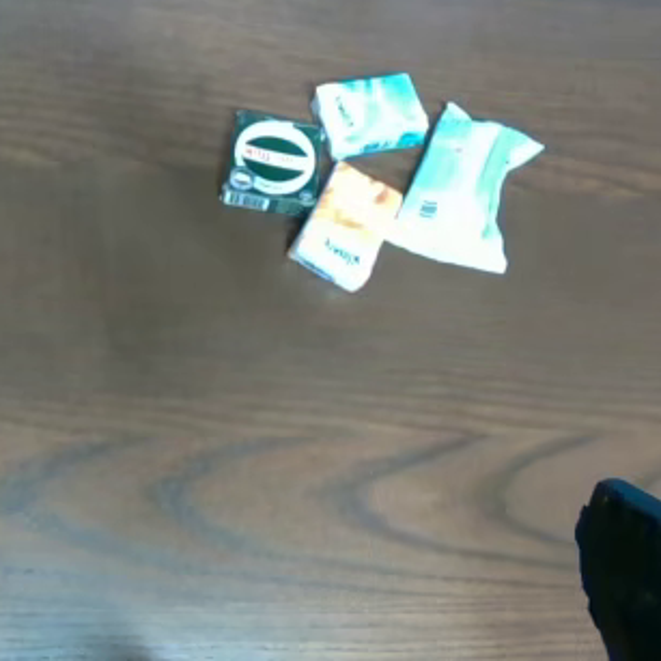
<question>Let me know whether the teal packet at (x=270, y=186) exceeds 2.6 centimeters in width. (Y/N)</question>
<answer>Y</answer>
<question>What's the z-distance of the teal packet at (x=270, y=186) from the camera (cm)? Digits only.</question>
<answer>47.2</answer>
